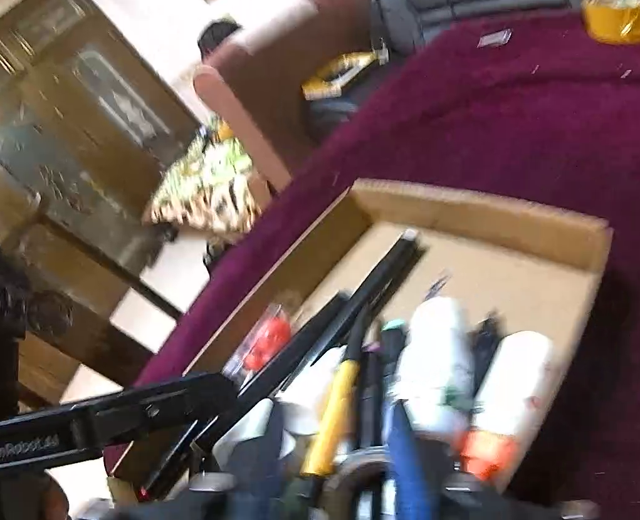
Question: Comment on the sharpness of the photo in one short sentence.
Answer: The image is somewhat blurry, with soft detail on many of the objects.

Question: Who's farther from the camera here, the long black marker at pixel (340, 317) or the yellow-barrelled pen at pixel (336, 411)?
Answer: the long black marker

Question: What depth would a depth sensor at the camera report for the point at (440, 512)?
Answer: 70mm

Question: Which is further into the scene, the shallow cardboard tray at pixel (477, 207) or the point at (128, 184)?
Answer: the point at (128, 184)

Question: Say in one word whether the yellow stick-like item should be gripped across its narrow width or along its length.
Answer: Width

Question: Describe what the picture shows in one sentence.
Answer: A shallow cardboard box holding pens, white bottles and other small items sits on a purple cloth, with robot gripper parts in the foreground and an armchair and wooden doors in the tilted background.

